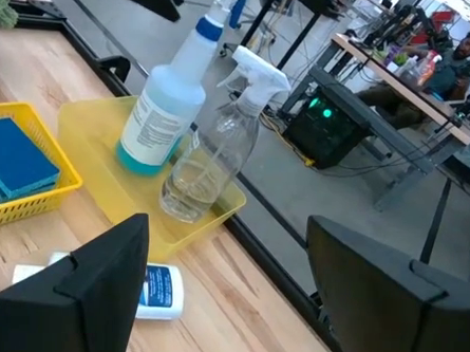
the blue sponge located at (12, 162) distance from fingertips (m)	0.36
